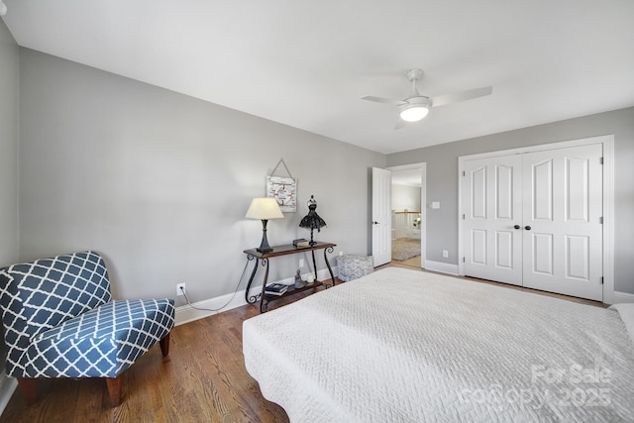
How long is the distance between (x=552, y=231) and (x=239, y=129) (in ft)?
14.2

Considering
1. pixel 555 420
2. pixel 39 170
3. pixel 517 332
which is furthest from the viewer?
pixel 39 170

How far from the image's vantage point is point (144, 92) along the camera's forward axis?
6.91ft

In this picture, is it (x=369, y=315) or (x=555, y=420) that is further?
(x=369, y=315)

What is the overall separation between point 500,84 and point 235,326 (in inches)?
136

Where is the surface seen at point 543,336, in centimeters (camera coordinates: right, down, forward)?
(107, 59, 107)

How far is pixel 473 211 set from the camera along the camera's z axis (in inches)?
146

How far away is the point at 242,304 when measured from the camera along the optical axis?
271 cm

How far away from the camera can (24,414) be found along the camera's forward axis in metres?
1.28

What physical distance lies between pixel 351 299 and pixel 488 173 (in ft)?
11.2

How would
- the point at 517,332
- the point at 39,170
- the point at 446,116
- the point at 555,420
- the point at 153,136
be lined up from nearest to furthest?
the point at 555,420 → the point at 517,332 → the point at 39,170 → the point at 153,136 → the point at 446,116

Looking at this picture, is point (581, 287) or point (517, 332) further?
point (581, 287)

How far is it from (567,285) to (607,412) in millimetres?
3387

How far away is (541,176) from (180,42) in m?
4.44

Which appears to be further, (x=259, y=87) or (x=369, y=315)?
(x=259, y=87)

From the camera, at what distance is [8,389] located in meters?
1.38

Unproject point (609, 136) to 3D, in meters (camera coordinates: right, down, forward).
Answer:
(3.52, -0.90, 2.70)

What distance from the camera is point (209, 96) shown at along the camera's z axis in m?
2.38

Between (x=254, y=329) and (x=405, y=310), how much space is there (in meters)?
0.89

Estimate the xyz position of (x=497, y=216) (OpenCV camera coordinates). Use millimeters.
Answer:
(2791, 76, 3475)

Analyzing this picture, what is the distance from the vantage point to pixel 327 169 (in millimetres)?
3672

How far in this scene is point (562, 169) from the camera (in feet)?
9.80

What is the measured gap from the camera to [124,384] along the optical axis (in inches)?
59.5
